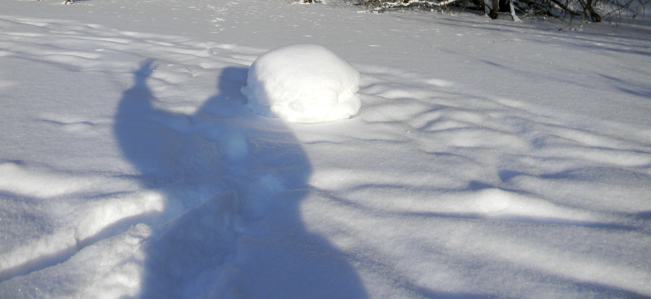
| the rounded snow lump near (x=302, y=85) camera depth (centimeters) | 261.2 |
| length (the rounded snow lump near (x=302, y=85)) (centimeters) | 70.0 |
